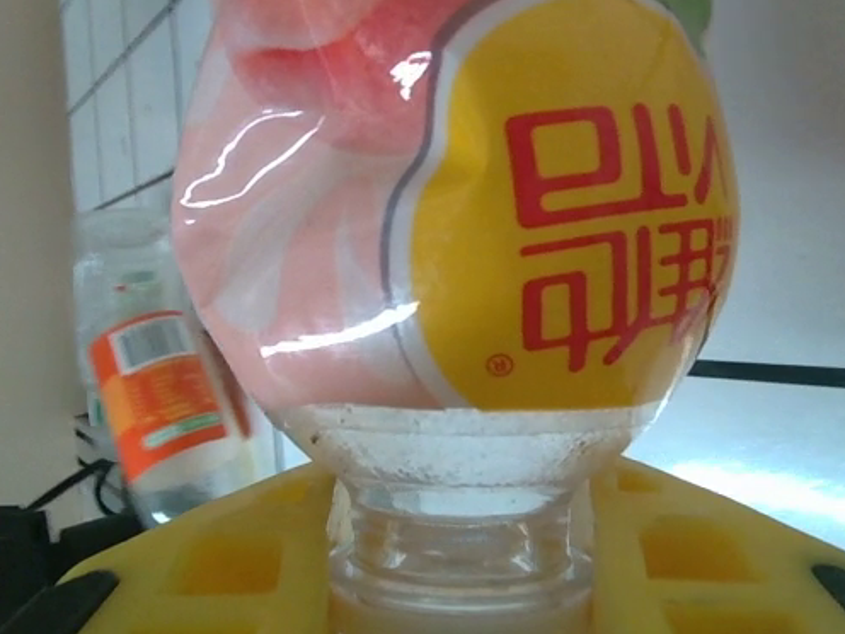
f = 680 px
**Question:** Give me the width of the orange label @ x=159, y=396, please.
**Answer:** 5.2cm

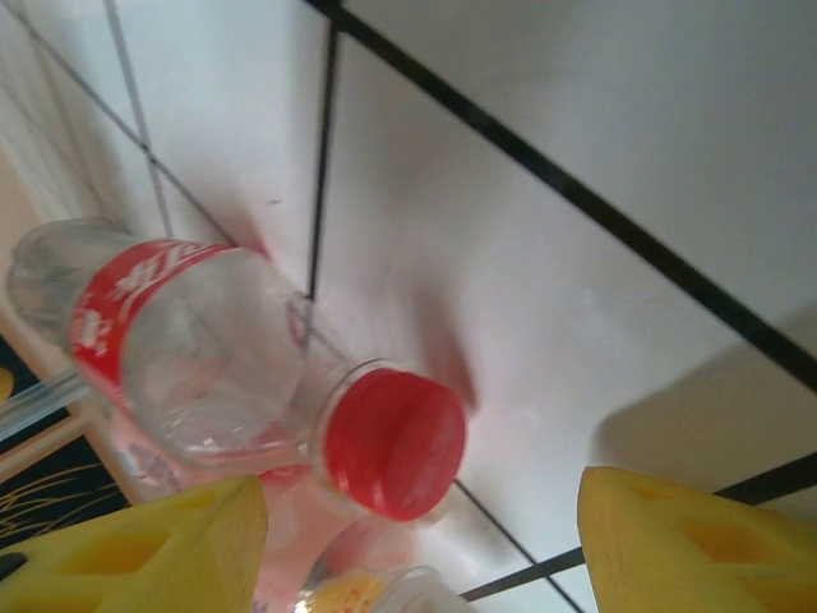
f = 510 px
**Question:** Give me the width of the red cap @ x=396, y=431, please.
**Answer:** 3.0cm

